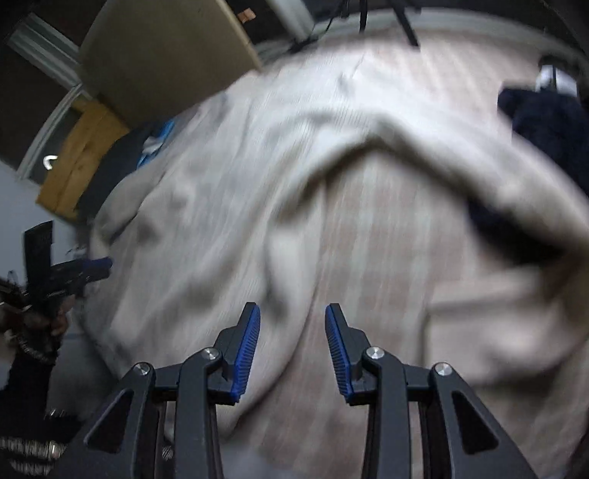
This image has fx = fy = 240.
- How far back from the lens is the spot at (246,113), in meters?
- Maybe 0.312 m.
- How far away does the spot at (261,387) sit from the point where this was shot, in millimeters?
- Its depth is about 145 mm.
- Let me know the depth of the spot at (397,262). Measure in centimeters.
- The camera is 14.3 cm from the spot at (397,262).
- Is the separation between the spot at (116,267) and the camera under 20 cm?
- No
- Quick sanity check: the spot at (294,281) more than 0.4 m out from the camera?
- No
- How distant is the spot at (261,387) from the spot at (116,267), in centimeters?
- Roughly 36.2 cm.
